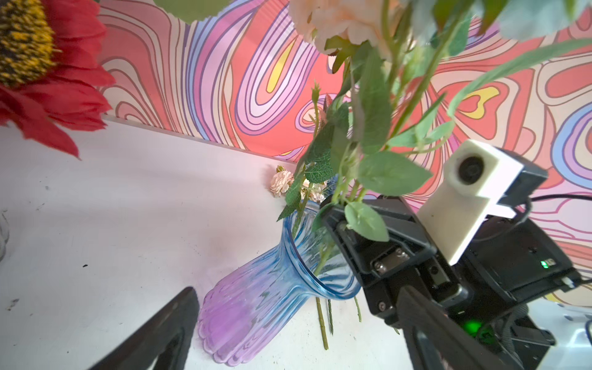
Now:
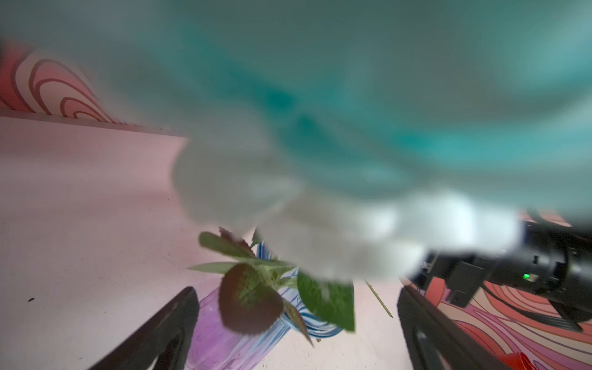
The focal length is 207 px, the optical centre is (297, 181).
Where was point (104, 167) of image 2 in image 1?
[147, 163]
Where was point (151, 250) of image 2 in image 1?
[181, 239]
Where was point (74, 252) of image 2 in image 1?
[120, 231]
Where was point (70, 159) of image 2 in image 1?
[121, 153]
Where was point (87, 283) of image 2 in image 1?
[129, 259]
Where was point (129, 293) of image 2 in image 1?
[161, 274]
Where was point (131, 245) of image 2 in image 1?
[165, 232]
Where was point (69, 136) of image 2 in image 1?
[121, 133]
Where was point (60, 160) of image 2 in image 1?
[113, 152]
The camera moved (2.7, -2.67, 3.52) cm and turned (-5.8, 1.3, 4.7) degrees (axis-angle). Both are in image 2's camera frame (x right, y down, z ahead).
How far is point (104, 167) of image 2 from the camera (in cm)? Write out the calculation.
Same point in image 1: (147, 163)
Lens distortion: small
Corrected for the turn = (147, 163) rotated by (5.8, -1.3, -4.7) degrees = (136, 154)
Disparity in x = 136 - 104 = 32 px
Pixels from centre = 136 - 297 = -161 px
Depth = (focal length * move right - pixels from centre * move ahead) / disparity = (207 * 2.7 - (-161) * 3.52) / 32 = (558.9 - (-566.72)) / 32 = 1125.62 / 32 = 35.2 cm
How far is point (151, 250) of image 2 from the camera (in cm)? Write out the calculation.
Same point in image 1: (181, 239)
Lens distortion: small
Corrected for the turn = (181, 239) rotated by (5.8, -1.3, -4.7) degrees = (182, 227)
Disparity in x = 182 - 151 = 31 px
Pixels from centre = 182 - 297 = -115 px
Depth = (focal length * move right - pixels from centre * move ahead) / disparity = (207 * 2.7 - (-115) * 3.52) / 31 = (558.9 - (-404.8)) / 31 = 963.7 / 31 = 31.1 cm
